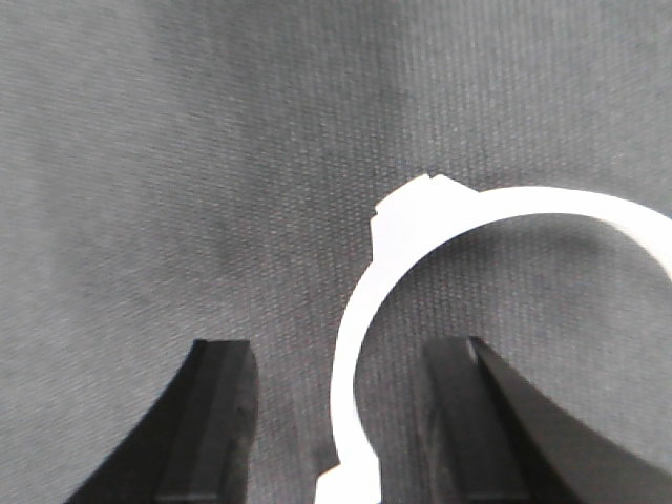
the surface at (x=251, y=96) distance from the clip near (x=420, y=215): 0.06 m
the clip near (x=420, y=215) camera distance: 0.14 m
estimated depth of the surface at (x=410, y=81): 0.14 m
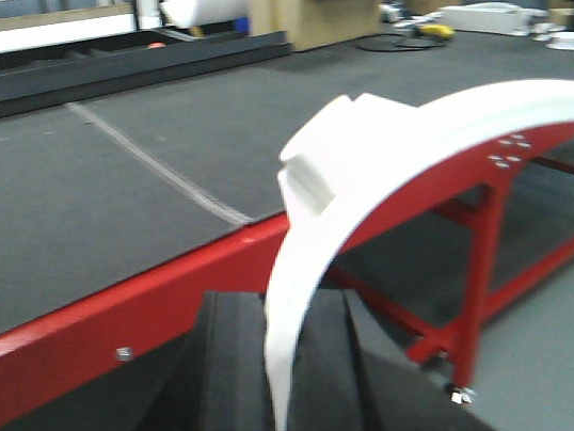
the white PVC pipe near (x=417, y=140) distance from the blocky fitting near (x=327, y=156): 0.03 m
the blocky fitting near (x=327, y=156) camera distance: 0.13 m
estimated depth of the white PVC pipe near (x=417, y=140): 0.11 m
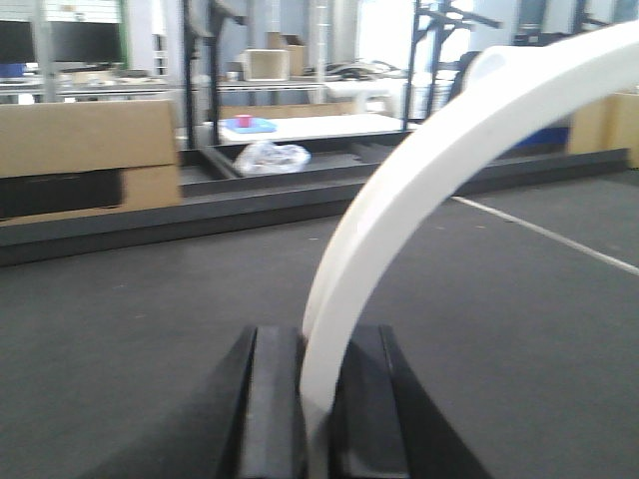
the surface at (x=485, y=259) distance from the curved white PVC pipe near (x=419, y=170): 0.93 m
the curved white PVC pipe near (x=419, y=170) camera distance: 0.09 m
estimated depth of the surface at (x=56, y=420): 0.55 m
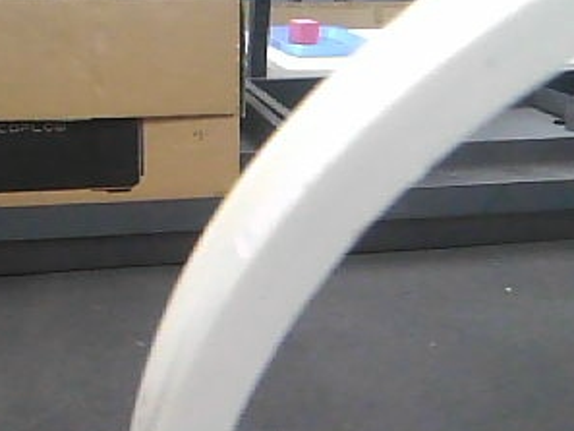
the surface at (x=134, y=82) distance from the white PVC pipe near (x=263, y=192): 0.88 m
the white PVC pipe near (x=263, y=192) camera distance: 0.09 m
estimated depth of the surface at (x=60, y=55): 0.91 m
